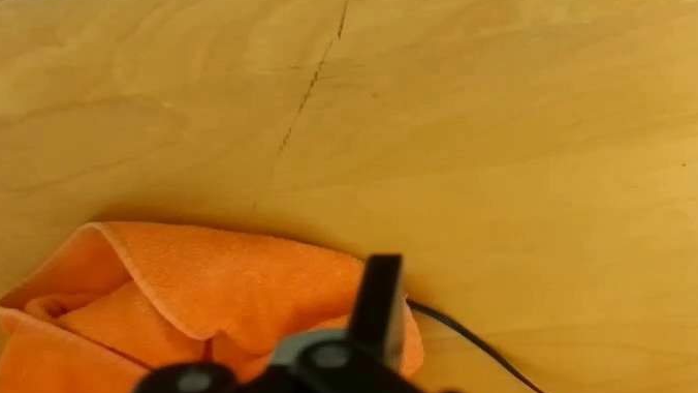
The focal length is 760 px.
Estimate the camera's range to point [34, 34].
480 mm
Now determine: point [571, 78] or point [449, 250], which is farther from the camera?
point [449, 250]
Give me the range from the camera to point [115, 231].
502 mm
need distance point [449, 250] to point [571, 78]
136 mm
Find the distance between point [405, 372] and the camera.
467 mm
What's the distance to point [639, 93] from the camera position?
410 mm
